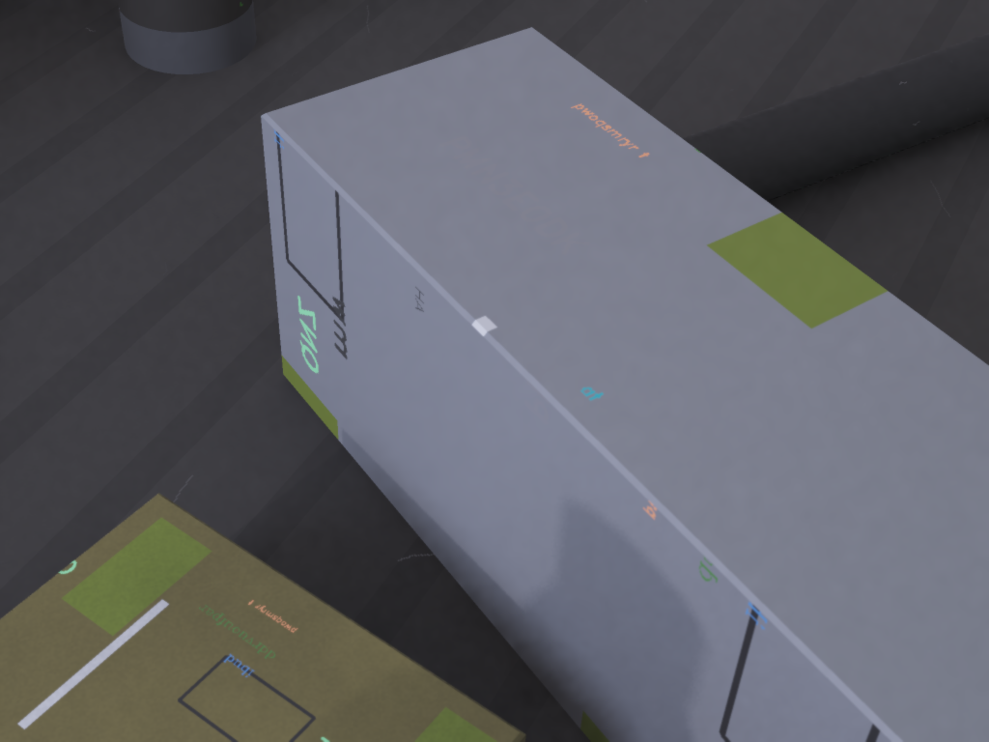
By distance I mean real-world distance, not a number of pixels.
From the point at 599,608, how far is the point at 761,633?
4.7cm

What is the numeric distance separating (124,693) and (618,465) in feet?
0.316

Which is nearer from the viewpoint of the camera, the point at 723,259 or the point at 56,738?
the point at 56,738

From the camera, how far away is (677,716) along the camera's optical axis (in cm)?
24.1

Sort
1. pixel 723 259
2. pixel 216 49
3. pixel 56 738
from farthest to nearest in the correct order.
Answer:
pixel 216 49
pixel 723 259
pixel 56 738

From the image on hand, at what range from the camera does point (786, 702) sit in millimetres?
210

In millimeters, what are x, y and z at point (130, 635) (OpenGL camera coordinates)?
(-66, -48, -255)

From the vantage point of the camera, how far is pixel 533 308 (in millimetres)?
253

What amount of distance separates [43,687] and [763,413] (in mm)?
133

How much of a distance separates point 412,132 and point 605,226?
0.049 m

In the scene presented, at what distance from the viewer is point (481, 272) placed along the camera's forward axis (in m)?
0.260

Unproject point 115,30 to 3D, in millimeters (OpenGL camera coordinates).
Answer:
(-125, 112, -465)

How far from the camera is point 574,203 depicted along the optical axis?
0.276 metres

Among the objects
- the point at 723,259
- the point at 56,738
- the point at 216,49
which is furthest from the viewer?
the point at 216,49

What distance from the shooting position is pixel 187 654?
253 mm

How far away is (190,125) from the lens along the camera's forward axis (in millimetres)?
426

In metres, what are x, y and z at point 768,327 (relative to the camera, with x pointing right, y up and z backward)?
(0.049, 0.008, -0.252)

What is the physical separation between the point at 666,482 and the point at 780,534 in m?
0.020

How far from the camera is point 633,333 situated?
249mm

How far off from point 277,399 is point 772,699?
16.5 centimetres

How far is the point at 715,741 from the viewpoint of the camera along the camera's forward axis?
0.233 meters

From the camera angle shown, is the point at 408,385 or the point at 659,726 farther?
the point at 408,385
